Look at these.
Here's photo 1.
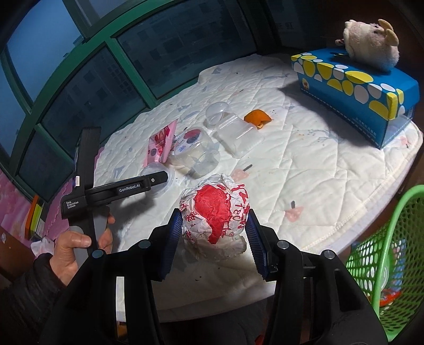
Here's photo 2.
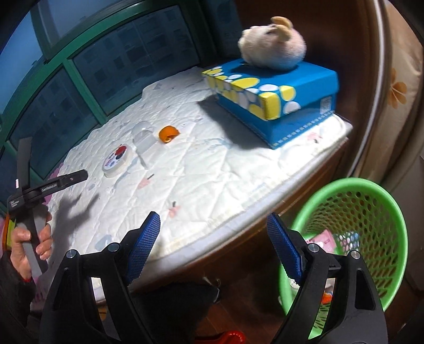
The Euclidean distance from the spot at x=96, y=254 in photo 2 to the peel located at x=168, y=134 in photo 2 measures 28.0 cm.
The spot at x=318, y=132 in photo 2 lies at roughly 21.4 cm from the camera.
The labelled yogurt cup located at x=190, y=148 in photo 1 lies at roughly 28.6 cm from the camera.
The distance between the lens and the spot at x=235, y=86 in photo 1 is 43.2 cm.
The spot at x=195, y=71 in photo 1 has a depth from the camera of 64.2 cm.
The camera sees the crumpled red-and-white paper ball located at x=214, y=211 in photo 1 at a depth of 10.0 cm.
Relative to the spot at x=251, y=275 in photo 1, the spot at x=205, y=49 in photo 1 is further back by 44.4 cm.
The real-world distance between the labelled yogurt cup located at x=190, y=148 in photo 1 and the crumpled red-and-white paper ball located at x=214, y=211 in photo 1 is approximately 20.2 cm.
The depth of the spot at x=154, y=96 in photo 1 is 66.5 cm.
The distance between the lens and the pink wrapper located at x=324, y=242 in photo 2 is 30.1 cm.
